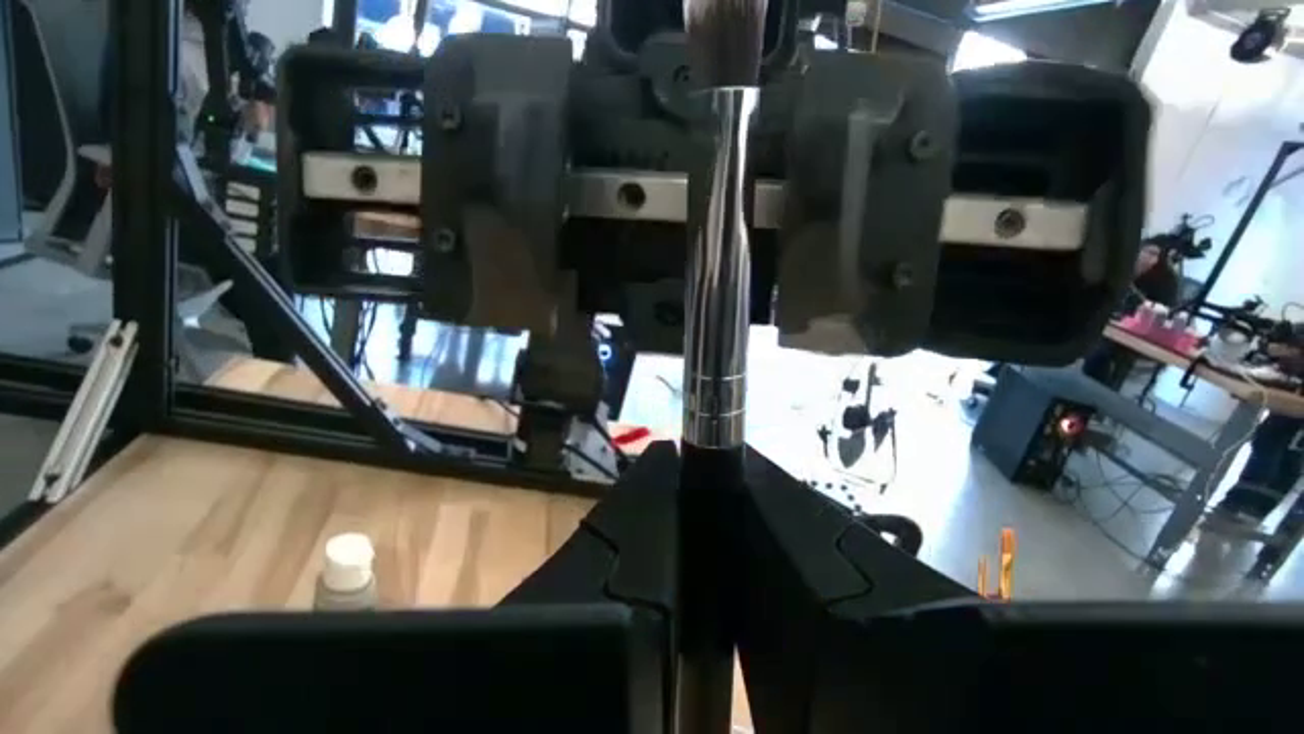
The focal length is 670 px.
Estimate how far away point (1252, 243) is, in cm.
360.6
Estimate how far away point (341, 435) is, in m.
0.649
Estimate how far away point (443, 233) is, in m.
0.136
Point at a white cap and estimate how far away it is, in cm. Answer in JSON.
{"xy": [351, 553], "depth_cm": 38.7}
